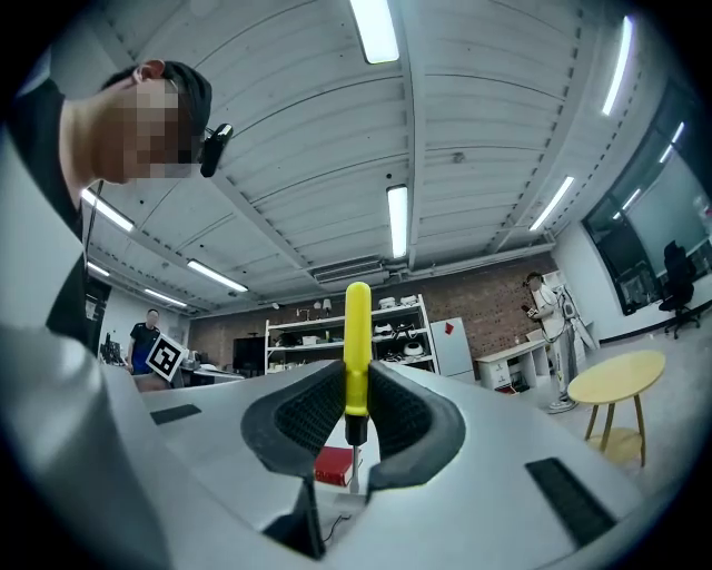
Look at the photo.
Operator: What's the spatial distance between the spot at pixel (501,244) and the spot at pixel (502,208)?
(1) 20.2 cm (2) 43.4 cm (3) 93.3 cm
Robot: 3
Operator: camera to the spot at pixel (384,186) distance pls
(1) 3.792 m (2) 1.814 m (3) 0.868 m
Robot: 2
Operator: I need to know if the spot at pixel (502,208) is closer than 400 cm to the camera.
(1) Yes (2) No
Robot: 1
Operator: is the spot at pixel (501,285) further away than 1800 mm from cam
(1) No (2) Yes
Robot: 2
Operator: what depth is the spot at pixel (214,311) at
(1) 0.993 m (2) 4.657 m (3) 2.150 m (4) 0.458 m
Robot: 2
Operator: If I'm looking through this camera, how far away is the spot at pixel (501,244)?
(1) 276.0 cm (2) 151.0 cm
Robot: 1
